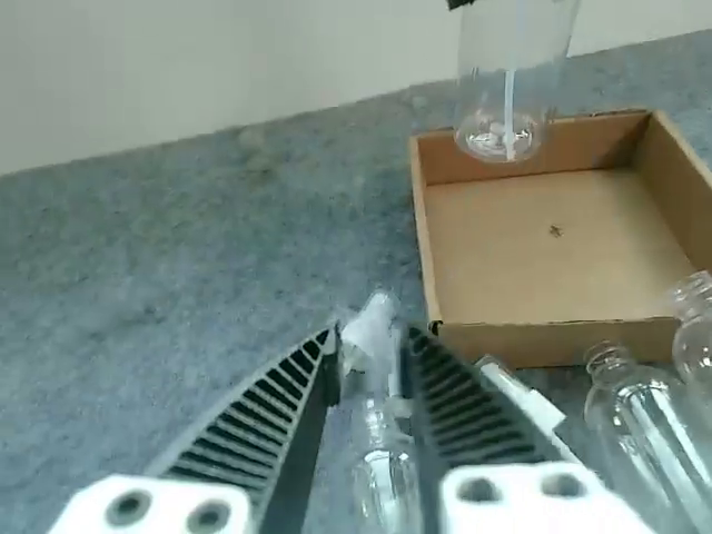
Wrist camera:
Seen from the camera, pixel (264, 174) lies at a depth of 38.8 centimeters.
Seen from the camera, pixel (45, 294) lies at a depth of 32.4 centimeters.
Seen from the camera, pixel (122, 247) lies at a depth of 34.7 centimeters.
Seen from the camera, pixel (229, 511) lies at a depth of 7.3 centimeters.
